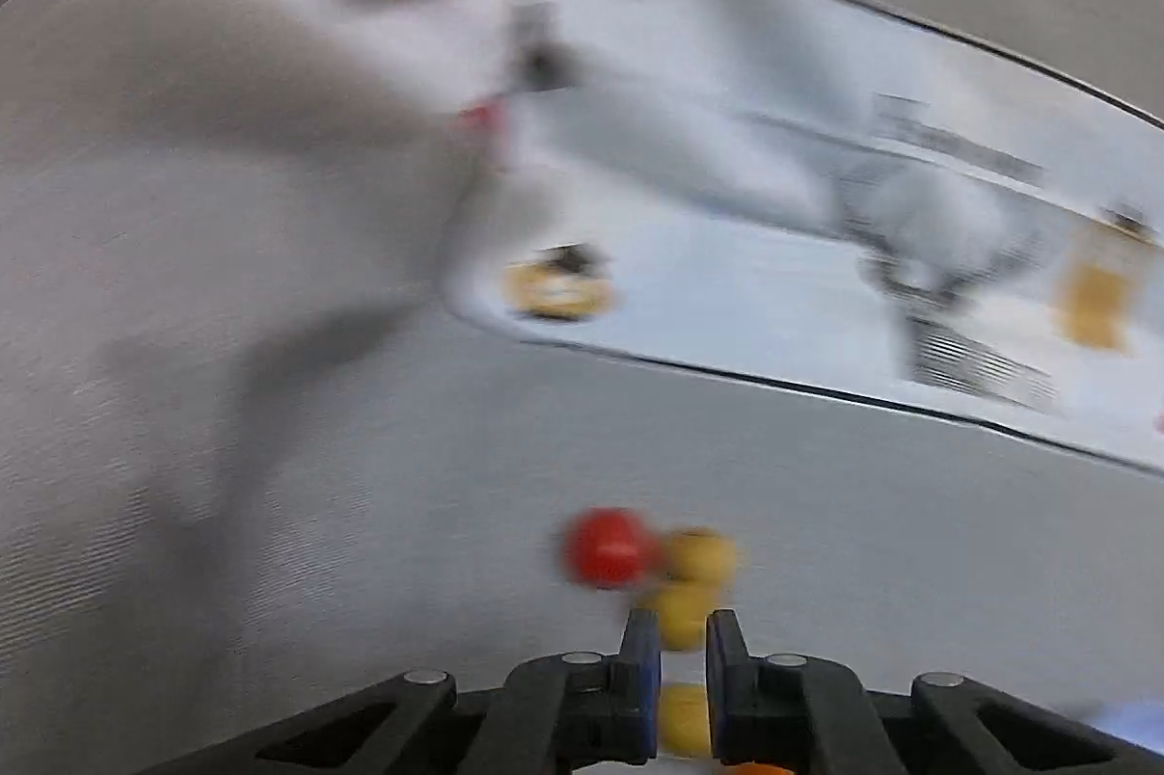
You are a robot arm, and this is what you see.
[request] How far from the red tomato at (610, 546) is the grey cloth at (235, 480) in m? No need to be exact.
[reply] ~0.14 m
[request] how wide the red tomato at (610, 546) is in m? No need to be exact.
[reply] ~0.03 m
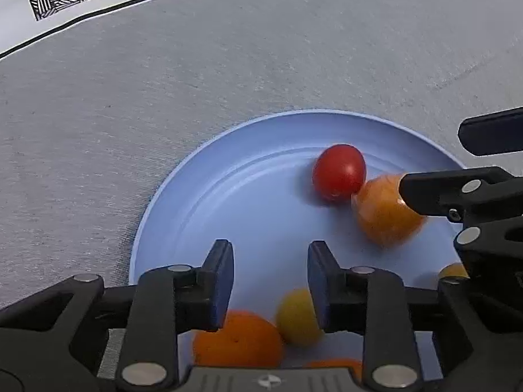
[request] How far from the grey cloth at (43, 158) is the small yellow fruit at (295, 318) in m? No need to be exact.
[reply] ~0.19 m
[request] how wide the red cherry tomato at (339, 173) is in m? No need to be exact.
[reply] ~0.03 m
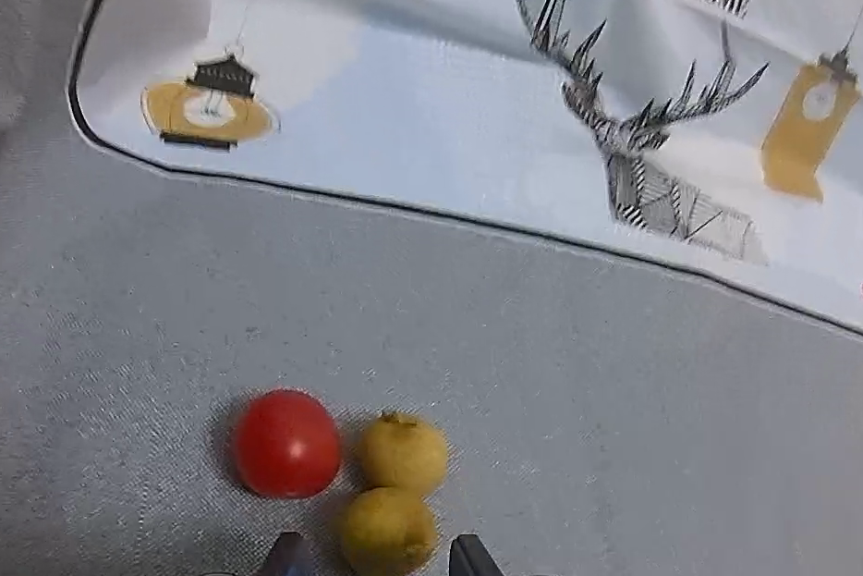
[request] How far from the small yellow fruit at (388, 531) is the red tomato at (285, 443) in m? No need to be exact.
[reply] ~0.04 m
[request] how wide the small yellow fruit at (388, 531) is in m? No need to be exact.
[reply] ~0.03 m
